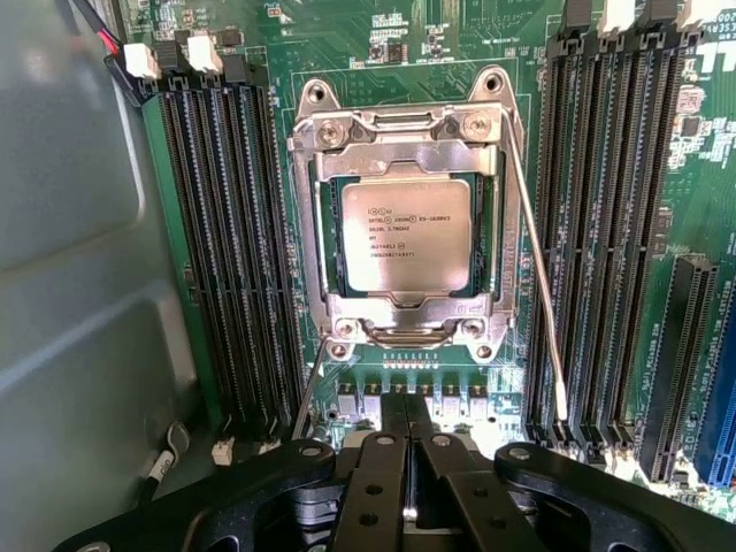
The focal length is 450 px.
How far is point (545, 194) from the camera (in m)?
0.149
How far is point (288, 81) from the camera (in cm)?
15.0
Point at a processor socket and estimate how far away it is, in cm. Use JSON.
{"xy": [397, 156], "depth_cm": 14.7}
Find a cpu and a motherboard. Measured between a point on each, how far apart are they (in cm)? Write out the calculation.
Cpu: pixel (405, 236), depth: about 15.5 cm
Motherboard: pixel (380, 47), depth: about 14.3 cm
Difference across the image: about 5.9 cm
Depth difference = 15.5 - 14.3 = 1.2 cm
Total distance = sqrt(difference across the image^2 + depth difference^2) = sqrt(5.9^2 + 1.2^2) = 6.0 cm
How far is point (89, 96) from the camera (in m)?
0.138
